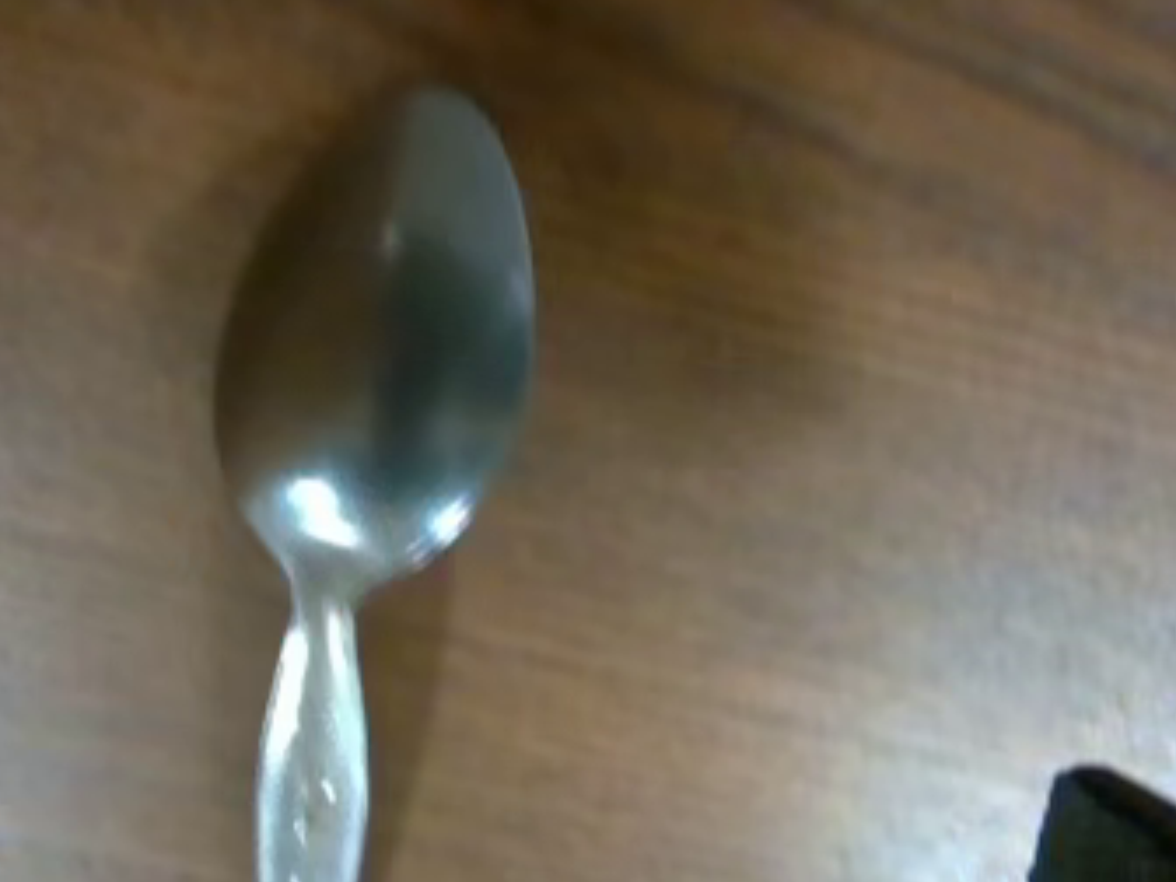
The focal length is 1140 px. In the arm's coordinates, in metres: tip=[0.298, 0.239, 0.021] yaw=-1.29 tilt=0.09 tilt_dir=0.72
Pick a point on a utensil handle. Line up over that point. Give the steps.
Utensil handle: at (313, 778)
Where the gripper would land: (510, 631)
Error right in the picture ≈ -0.020 m
Error up in the picture ≈ -0.013 m
Picture right, in the arm's axes = (cos(yaw), sin(yaw)) = (cos(-1.29), sin(-1.29)) = (0.277, -0.961)
Picture up, in the arm's axes = (-sin(yaw), cos(yaw)) = (0.961, 0.277)
Move = error right * picture right + error up * picture up = -0.020 * (0.277, -0.961) + (-0.013) * (0.961, 0.277) = (-0.018, 0.016) m
Goal = tip + move = (0.298, 0.239) + (-0.018, 0.016) = (0.280, 0.255) m
Length of the move = sqrt((-0.018)^2 + 0.016^2) = 0.024 m
Lined up before moving (within 0.02 m)? 0.024 >= 0.02, so no
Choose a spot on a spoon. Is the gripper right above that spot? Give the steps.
Spoon: at (376, 358)
Where the gripper would land: (510, 631)
Error right in the picture ≈ -0.012 m
Error up in the picture ≈ 0.036 m
Picture right, in the arm's axes = (cos(yaw), sin(yaw)) = (cos(-1.29), sin(-1.29)) = (0.277, -0.961)
Picture up, in the arm's axes = (-sin(yaw), cos(yaw)) = (0.961, 0.277)
Move = error right * picture right + error up * picture up = -0.012 * (0.277, -0.961) + 0.036 * (0.961, 0.277) = (0.031, 0.022) m
Goal = tip + move = (0.298, 0.239) + (0.031, 0.022) = (0.329, 0.261) m
Length of the move = sqrt(0.031^2 + 0.022^2) = 0.038 m
Lined up (within 0.02 m)? 0.038 >= 0.02, so no
